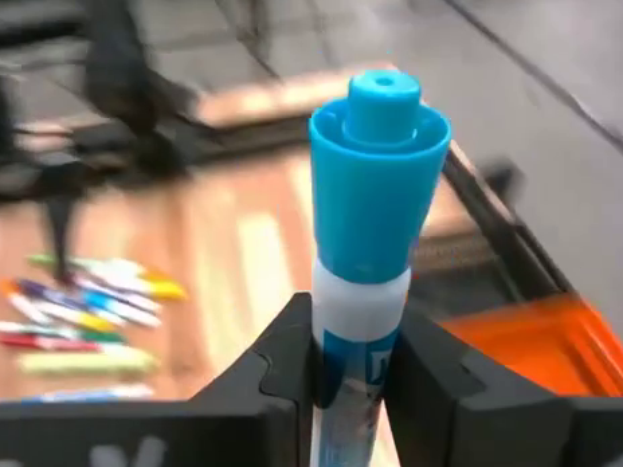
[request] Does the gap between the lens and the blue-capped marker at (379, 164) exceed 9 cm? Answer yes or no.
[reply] no
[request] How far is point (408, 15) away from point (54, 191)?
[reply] 307.4 cm
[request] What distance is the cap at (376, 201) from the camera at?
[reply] 6.2 cm
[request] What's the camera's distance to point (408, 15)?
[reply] 286.7 cm
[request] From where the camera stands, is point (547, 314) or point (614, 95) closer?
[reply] point (547, 314)
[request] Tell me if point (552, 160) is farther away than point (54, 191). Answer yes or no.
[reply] yes
